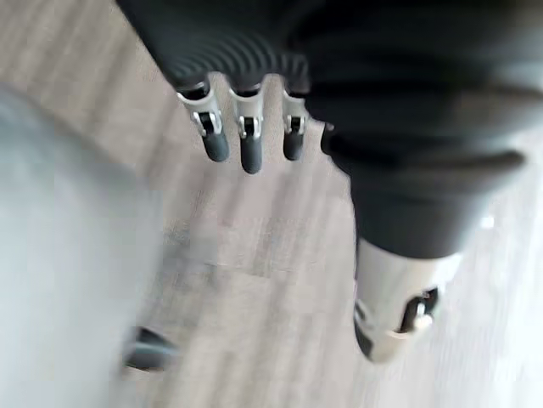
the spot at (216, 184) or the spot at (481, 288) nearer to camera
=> Looks like the spot at (216, 184).
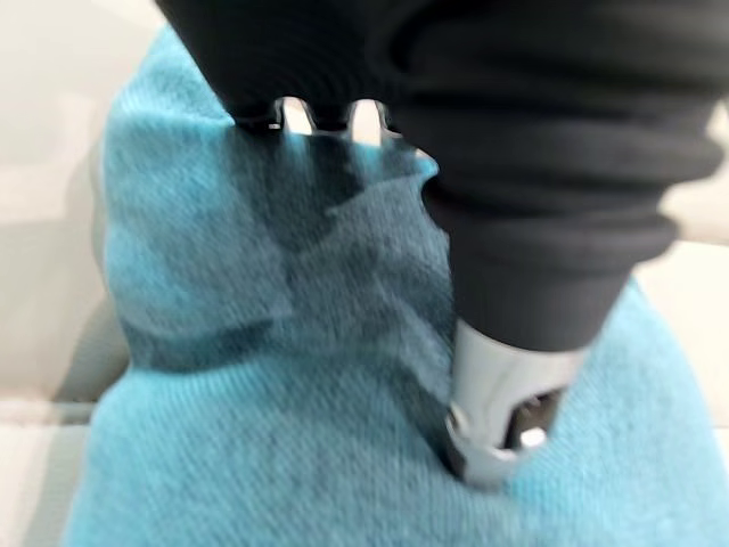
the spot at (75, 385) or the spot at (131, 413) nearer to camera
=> Looks like the spot at (131, 413).
